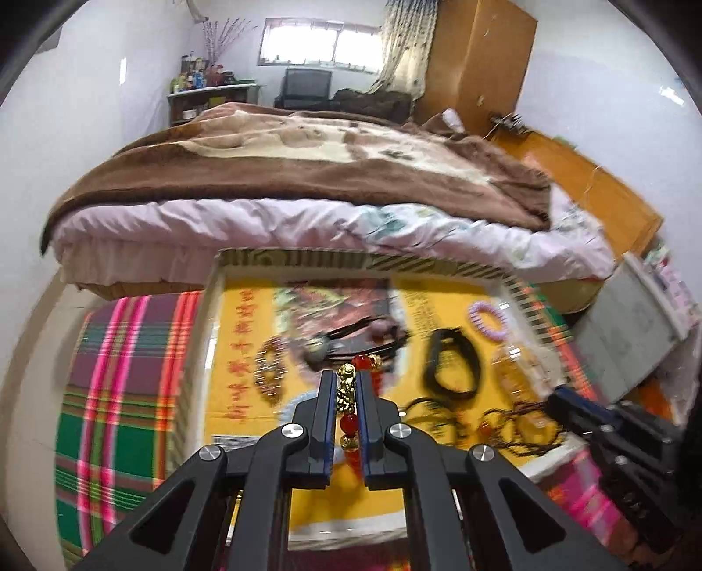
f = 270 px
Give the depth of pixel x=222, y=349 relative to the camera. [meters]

Pixel x=222, y=349 sits about 0.195 m away.

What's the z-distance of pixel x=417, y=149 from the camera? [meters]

Somewhere near 1.058 m.

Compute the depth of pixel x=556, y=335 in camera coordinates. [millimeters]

Close to 278 mm.

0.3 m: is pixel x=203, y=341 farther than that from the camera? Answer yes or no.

No

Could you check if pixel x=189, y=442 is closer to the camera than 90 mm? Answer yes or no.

No

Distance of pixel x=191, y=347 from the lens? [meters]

Looks like 0.160 m.

